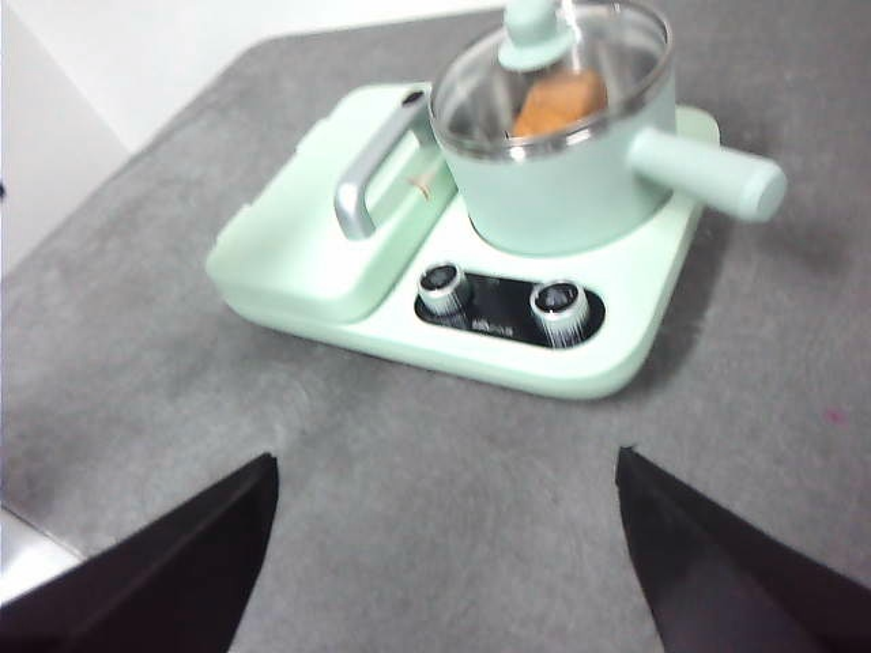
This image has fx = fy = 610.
Which sideways direction should the gripper take to line up with the lid seen at <565, 68>?
right
From the potatoes seen at <562, 102>, is the gripper toward the right or left edge of the image?
left
In which vertical direction, as seen in the image, should the gripper move to get closer to the potatoes seen at <562, 102>?
up
gripper needs to back off from the lid seen at <565, 68> — up or down in the frame?
down
Would the fingertips overshoot the level of the lid seen at <565, 68> were the gripper moved 20 inches forward along its axis? (yes/no)
yes
